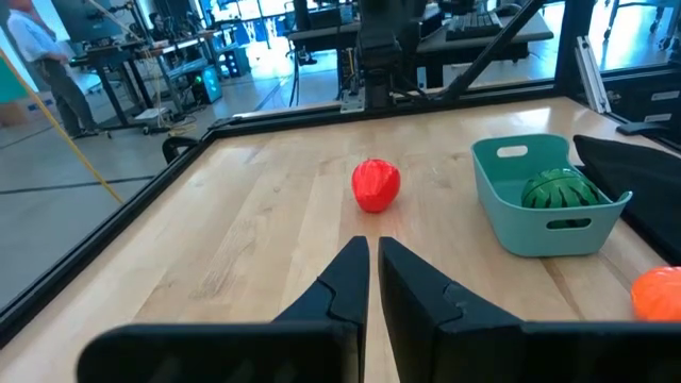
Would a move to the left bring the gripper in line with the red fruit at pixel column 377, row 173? no
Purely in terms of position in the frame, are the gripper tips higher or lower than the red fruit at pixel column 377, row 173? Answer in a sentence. In the frame, the gripper tips appear lower than the red fruit at pixel column 377, row 173.
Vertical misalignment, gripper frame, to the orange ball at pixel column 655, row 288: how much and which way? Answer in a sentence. Offset is 8.3 centimetres down.
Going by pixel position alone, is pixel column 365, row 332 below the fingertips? Yes.
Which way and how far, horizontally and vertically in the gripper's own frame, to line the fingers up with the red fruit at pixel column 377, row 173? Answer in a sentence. You'd move 2.9 centimetres right and 6.0 centimetres down.
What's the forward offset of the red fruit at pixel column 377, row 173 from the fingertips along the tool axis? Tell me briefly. 29.3 centimetres forward.
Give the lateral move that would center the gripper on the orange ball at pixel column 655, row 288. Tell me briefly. 20.1 centimetres right.
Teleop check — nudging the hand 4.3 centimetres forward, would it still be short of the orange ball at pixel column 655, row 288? yes
